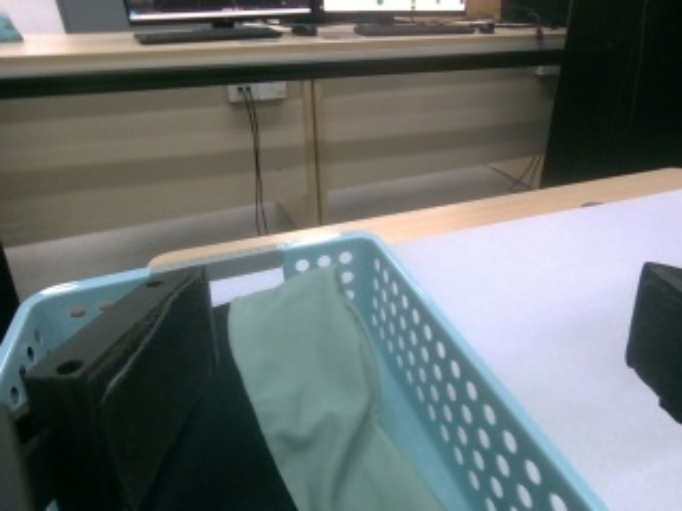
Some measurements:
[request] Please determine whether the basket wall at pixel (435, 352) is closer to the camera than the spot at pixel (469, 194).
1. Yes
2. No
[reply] 1
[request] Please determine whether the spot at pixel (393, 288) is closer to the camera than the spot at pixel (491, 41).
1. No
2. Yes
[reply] 2
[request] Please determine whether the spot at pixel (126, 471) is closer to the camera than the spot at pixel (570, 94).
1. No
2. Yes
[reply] 2
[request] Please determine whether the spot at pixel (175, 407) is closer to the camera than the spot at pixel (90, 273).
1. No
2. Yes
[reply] 2
